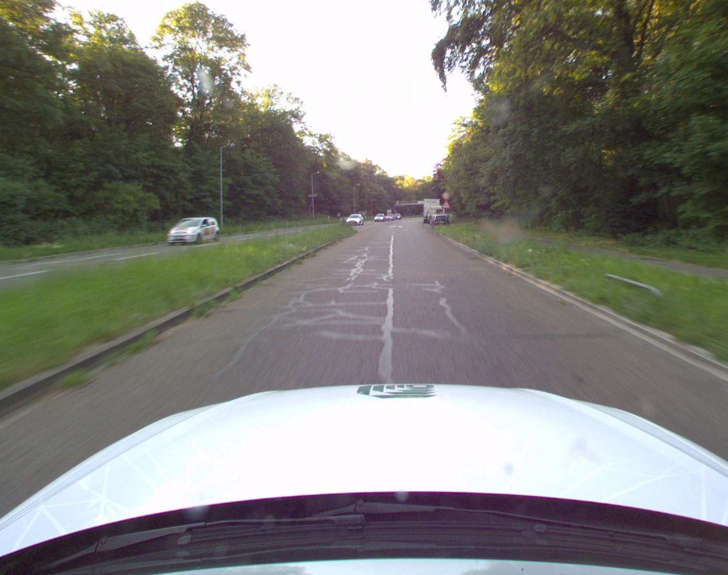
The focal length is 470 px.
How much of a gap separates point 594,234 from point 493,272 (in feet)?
41.8

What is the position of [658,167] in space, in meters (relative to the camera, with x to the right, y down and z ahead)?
(9.84, -3.93, 14.74)

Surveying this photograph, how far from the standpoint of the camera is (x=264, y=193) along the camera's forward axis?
56581mm

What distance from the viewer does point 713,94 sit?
1091 cm

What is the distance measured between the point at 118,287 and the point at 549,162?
14619 millimetres

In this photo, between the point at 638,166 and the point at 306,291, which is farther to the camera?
the point at 638,166

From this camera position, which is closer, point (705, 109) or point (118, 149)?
point (705, 109)

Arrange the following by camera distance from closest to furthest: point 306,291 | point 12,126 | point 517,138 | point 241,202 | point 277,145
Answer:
point 306,291, point 517,138, point 12,126, point 241,202, point 277,145

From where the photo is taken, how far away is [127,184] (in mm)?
34933

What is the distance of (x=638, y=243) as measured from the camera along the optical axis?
16.7 m

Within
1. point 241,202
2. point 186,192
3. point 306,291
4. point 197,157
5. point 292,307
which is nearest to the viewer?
point 292,307

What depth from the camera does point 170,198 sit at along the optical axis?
1512 inches

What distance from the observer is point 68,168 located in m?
31.0

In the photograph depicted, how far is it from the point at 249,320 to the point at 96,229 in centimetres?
2822

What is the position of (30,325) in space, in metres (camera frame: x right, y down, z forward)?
(-3.46, 0.35, 5.24)

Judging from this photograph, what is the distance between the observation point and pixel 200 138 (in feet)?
164

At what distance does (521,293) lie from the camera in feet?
29.0

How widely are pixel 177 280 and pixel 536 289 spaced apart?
6.70 m

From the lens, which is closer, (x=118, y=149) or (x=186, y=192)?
(x=118, y=149)

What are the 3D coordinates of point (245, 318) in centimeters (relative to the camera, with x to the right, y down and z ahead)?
(-173, 42, 727)

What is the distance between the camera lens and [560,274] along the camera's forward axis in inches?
367

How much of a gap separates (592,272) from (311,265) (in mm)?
8439

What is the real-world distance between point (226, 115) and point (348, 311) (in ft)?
164
